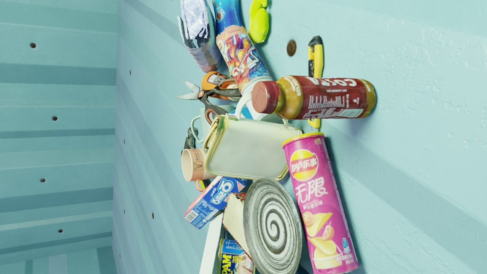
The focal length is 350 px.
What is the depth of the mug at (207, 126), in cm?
85.5
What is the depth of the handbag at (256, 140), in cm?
62.1
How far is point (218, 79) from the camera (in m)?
0.81
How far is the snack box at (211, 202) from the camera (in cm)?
83.6
